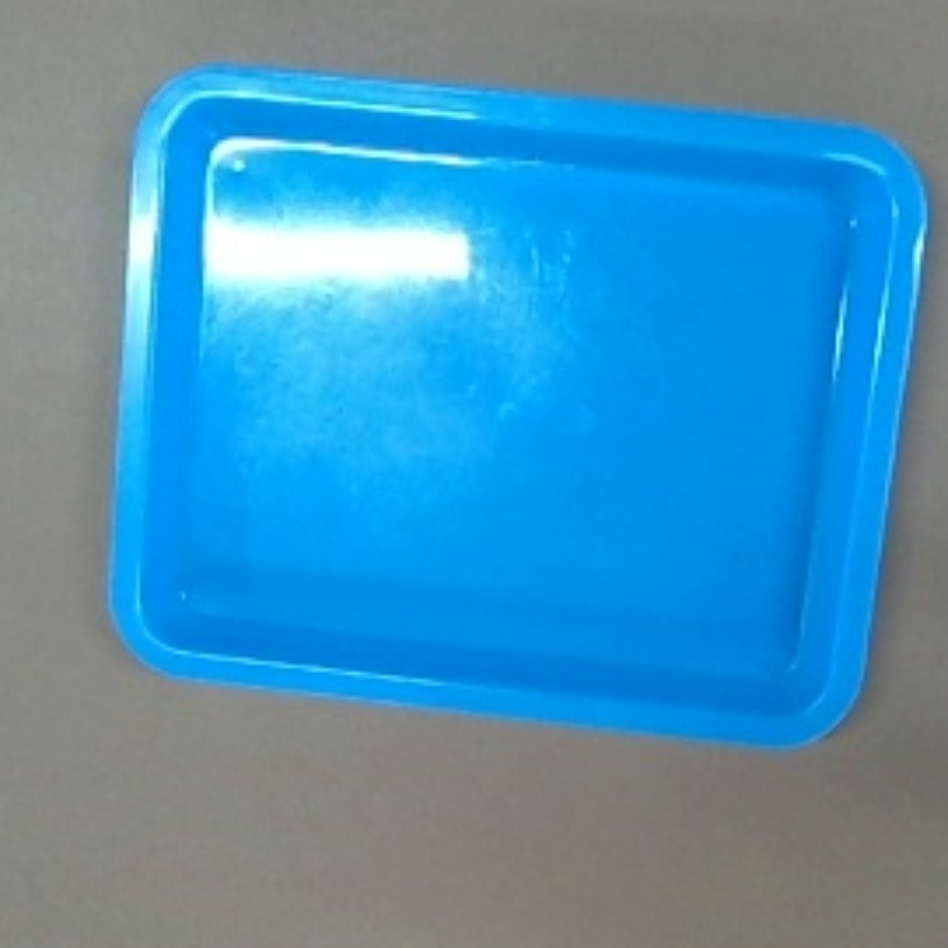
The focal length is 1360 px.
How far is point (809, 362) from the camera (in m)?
0.597
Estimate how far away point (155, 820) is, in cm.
64.4
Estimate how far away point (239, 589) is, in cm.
62.5
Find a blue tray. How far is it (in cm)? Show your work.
Location: (515, 386)
Edge pixels: (122, 359), (894, 445)
Size in the image = √((894 − 122)² + (445 − 359)²) = 777 px
True size ≈ 33.3 cm
Depth = focal length × true size ÷ size in the image = 1360 × 33.3 ÷ 777 = 58.3 cm
